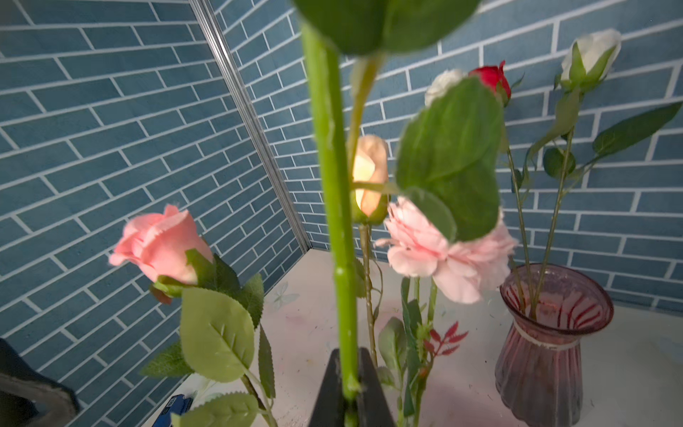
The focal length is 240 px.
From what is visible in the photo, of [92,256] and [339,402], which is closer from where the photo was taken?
[339,402]

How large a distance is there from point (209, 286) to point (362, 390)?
0.154 m

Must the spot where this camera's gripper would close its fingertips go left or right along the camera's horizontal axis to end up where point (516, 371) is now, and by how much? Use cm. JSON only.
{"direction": "right", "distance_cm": 23.3}

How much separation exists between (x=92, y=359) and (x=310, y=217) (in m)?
0.621

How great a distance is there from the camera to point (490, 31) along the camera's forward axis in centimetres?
37.2

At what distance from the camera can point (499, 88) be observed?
0.301 m

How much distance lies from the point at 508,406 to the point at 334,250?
48.4cm

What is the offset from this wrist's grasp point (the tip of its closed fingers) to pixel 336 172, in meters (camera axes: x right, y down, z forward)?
(-0.001, -0.060, -0.045)

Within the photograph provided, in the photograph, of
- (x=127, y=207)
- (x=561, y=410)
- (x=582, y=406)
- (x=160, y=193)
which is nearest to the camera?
(x=561, y=410)

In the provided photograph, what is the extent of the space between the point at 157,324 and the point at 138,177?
1.105ft

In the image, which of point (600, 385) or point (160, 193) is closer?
point (600, 385)

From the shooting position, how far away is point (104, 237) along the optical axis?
513 millimetres

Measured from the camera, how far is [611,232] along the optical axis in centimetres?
42.7

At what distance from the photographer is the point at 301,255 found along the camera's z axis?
97.6 centimetres

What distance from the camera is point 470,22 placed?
378 millimetres

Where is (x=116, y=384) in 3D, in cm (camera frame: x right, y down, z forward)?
(-52.2, 33.9, 54.0)

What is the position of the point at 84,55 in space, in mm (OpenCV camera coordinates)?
(-518, -310, 475)

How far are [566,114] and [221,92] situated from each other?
2.550 ft

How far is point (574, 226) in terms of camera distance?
0.453 metres

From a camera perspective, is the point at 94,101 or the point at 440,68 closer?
the point at 440,68

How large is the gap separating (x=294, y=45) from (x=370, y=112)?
0.772ft

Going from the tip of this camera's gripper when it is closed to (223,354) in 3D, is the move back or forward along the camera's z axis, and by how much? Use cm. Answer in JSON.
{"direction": "forward", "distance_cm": 7.4}

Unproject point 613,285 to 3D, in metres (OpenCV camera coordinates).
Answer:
(0.520, 0.112, 0.468)

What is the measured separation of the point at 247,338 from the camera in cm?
17.8

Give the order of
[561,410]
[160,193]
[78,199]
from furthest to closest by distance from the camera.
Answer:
[160,193]
[78,199]
[561,410]

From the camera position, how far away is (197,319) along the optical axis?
0.162m

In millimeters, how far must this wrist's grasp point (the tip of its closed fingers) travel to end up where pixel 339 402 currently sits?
28
